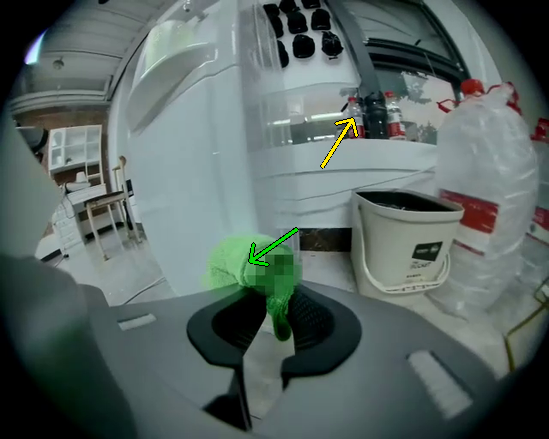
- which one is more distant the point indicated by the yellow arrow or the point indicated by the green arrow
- the point indicated by the yellow arrow
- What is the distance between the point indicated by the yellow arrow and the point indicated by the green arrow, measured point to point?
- 60.1 centimeters
